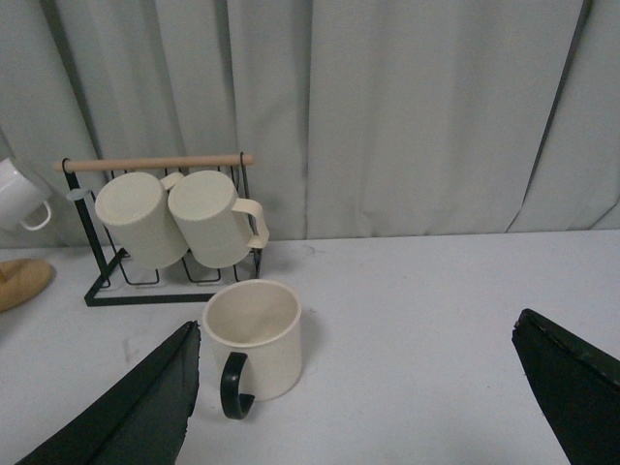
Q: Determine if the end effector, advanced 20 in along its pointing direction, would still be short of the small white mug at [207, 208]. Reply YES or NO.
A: NO
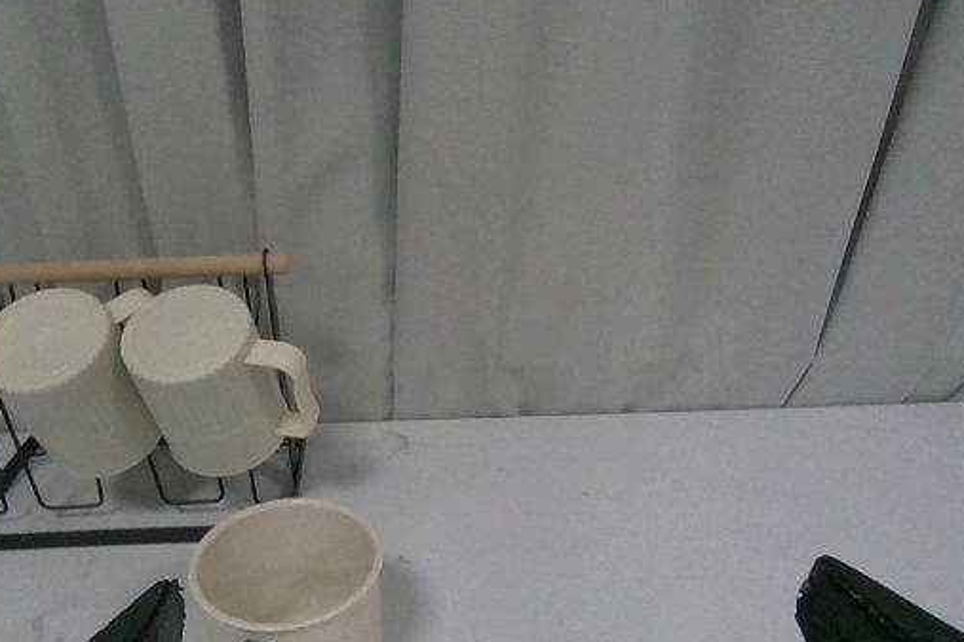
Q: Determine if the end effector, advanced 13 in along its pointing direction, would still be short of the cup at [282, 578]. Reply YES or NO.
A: NO
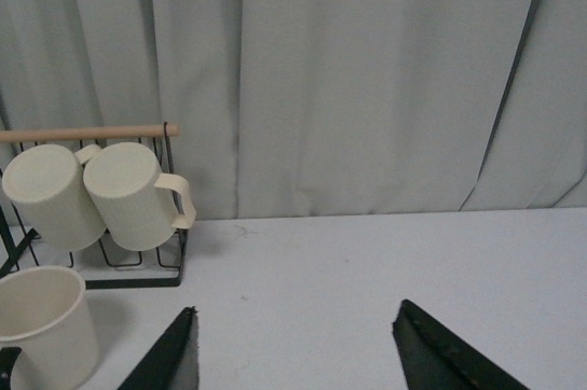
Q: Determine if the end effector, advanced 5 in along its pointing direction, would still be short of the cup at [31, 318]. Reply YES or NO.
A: YES
